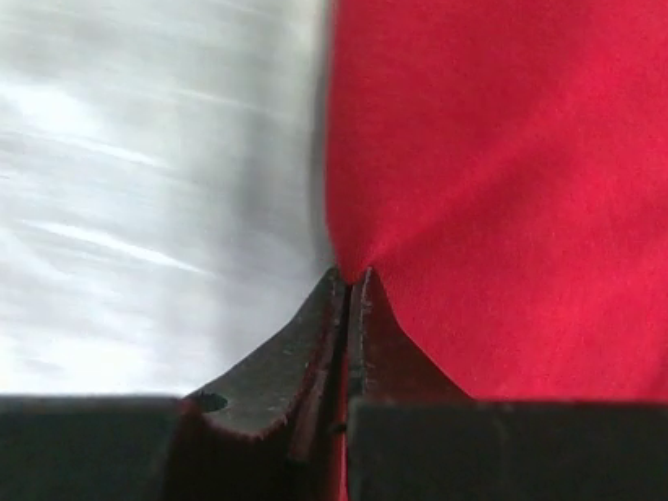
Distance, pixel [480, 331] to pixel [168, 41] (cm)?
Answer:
approx. 10.0 centimetres
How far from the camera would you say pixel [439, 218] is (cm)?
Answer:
approx. 14.0 centimetres
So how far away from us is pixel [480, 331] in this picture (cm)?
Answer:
approx. 16.1 centimetres
